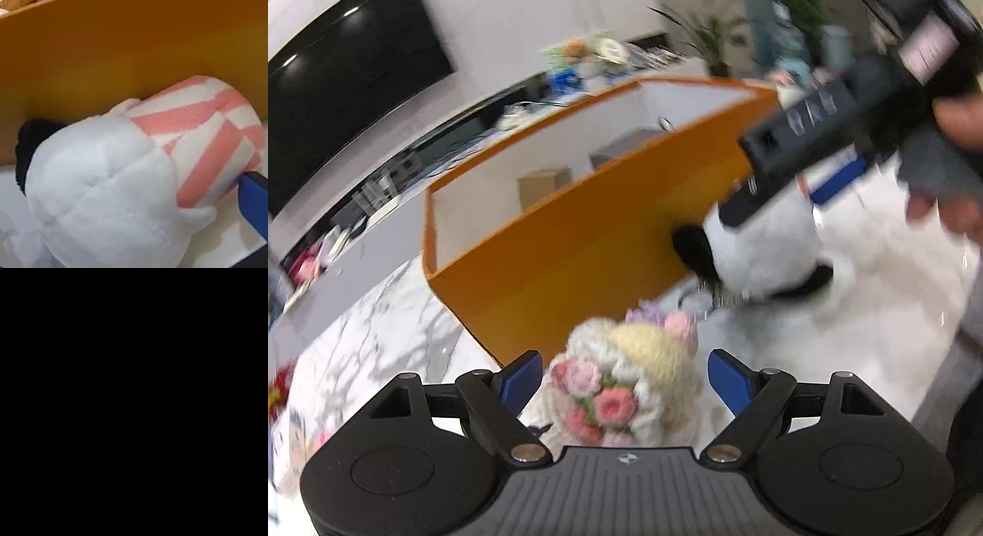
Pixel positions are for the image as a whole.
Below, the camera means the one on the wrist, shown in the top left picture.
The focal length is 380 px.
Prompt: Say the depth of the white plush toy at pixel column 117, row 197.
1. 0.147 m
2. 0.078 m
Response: 1

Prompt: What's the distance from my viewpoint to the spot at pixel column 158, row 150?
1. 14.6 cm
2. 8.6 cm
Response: 1

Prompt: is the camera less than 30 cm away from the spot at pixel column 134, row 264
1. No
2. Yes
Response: 2

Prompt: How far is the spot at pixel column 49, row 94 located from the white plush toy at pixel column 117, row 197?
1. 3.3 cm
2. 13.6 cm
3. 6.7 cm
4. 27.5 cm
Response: 3

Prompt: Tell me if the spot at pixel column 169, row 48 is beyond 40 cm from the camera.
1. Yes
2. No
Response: 2

